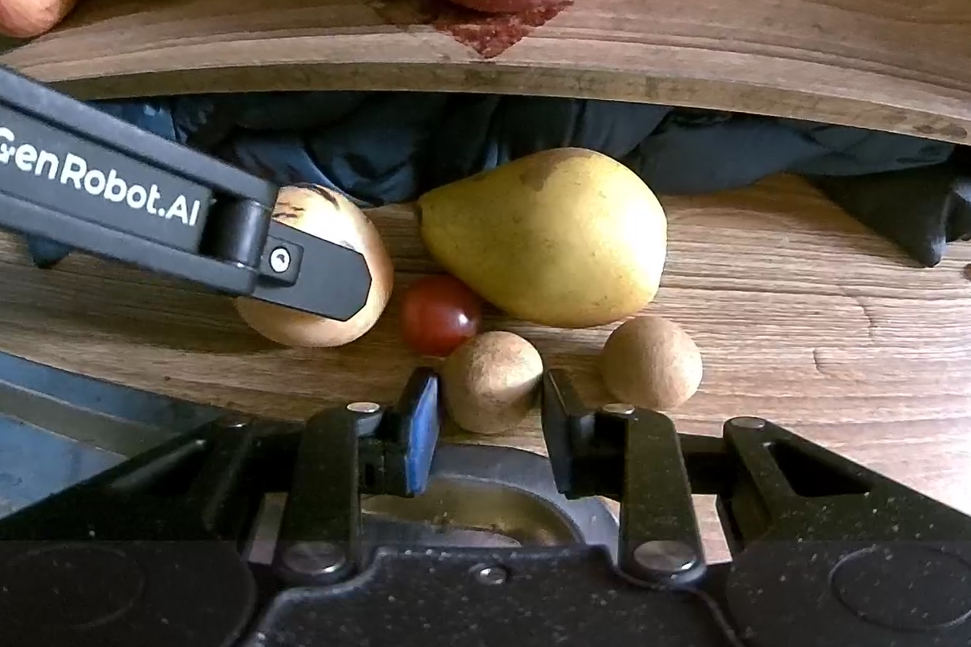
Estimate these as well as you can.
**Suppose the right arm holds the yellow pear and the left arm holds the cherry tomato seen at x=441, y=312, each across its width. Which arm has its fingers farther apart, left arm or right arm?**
right arm

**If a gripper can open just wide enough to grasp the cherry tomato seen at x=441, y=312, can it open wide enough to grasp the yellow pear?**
no

